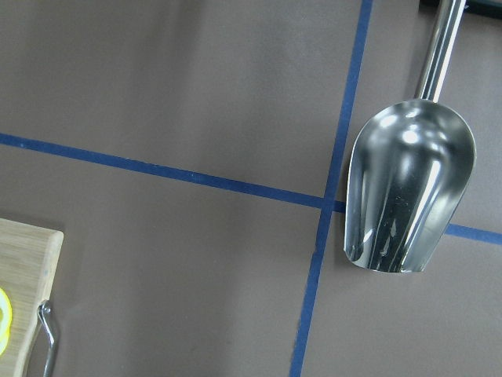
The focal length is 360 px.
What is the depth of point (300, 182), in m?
0.331
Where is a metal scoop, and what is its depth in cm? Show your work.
Location: (413, 159)
Edges: (372, 117), (474, 157)
Size in the image = sqrt((474 - 372)**2 + (157 - 117)**2) = 110 px
Actual size ~ 8.6 cm
Depth = focal length * actual size / size in the image = 360 * 8.6 / 110 = 28.1 cm
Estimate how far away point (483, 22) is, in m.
0.333
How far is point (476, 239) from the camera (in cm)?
32.4
